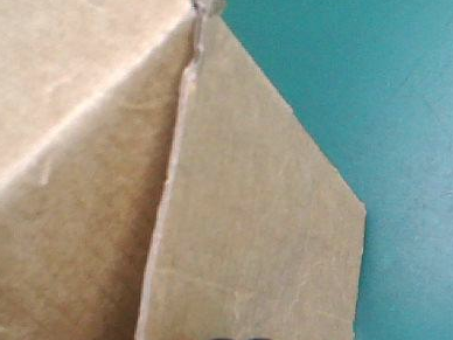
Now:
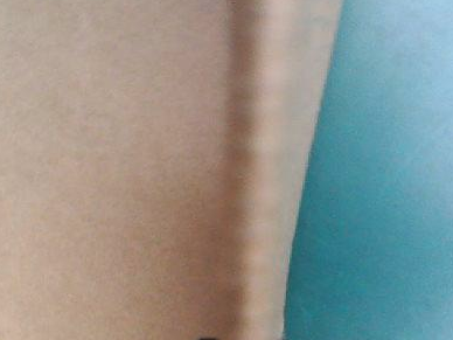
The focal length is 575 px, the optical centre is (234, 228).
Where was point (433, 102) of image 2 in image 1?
out of view
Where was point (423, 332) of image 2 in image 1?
out of view
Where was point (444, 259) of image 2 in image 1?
out of view
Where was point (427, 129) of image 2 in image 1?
out of view
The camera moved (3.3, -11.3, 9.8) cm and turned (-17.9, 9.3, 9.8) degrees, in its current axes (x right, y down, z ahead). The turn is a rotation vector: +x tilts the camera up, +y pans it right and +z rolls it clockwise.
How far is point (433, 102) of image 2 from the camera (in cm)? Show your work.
Match in image 1: out of view, so can't triangulate
Depth by eye ≈ 14.7 cm
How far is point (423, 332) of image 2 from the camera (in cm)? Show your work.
Match in image 1: out of view, so can't triangulate
Depth by eye ≈ 16.3 cm
